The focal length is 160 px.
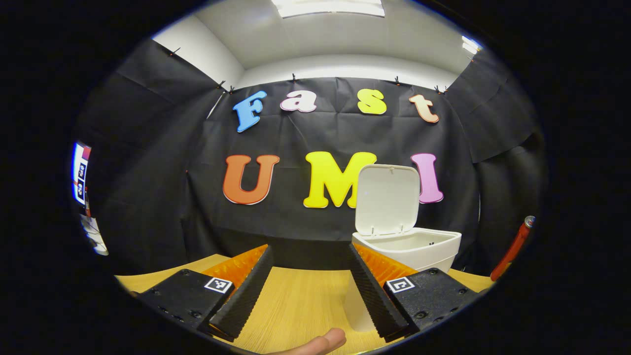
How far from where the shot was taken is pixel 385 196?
34.4 centimetres

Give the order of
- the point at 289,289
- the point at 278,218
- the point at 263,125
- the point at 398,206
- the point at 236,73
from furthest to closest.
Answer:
the point at 236,73
the point at 263,125
the point at 278,218
the point at 289,289
the point at 398,206

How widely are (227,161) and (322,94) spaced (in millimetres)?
721

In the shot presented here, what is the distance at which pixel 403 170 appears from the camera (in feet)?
1.12

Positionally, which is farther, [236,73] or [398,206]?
[236,73]

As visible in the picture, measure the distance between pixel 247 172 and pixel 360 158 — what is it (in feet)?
1.79

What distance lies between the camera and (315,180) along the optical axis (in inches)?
27.15

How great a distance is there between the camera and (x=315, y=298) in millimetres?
345

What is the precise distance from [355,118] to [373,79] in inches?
21.95

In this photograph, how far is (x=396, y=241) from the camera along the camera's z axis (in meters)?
0.31

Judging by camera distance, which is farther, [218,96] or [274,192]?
[218,96]

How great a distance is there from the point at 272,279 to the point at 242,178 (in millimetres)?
523

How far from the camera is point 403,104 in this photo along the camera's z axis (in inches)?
32.48

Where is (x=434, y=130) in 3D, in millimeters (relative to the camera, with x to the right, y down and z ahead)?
(743, -357, 710)

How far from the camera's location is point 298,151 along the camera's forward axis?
2.418 ft

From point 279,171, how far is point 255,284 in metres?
0.65

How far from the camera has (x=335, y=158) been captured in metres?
0.72

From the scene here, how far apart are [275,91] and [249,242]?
101.7 cm

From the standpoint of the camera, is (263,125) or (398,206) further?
(263,125)

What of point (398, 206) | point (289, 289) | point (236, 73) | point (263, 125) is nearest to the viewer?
point (398, 206)

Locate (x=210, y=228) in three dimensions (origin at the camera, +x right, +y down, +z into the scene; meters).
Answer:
(-0.504, 0.261, 0.614)

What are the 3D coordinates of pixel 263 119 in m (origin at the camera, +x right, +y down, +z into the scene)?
(-0.287, -0.402, 0.796)

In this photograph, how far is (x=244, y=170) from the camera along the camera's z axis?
70.8 cm
